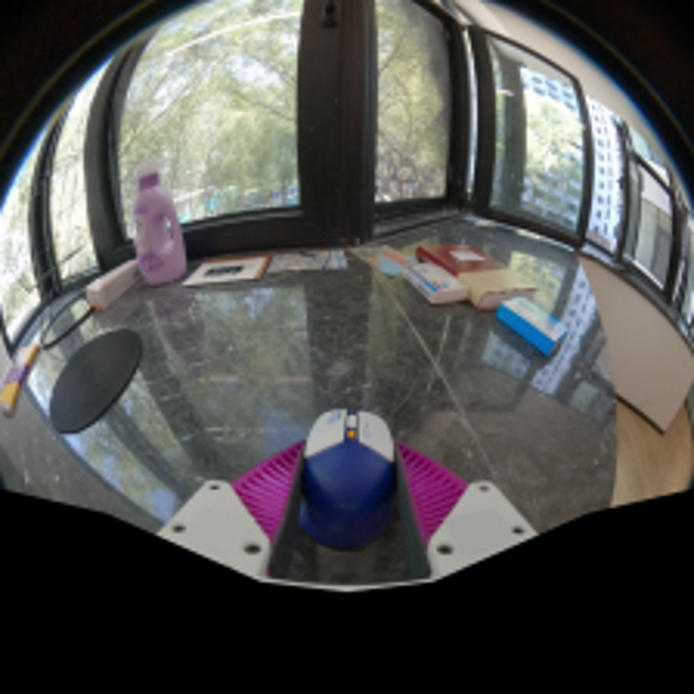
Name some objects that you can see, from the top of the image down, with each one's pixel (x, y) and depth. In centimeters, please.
purple plastic bottle: [159, 240], 41.2 cm
paper sheet: [298, 261], 50.9 cm
paper sheet: [388, 261], 51.0 cm
white framed card: [243, 267], 48.6 cm
white box: [438, 286], 38.5 cm
blue box: [528, 320], 31.1 cm

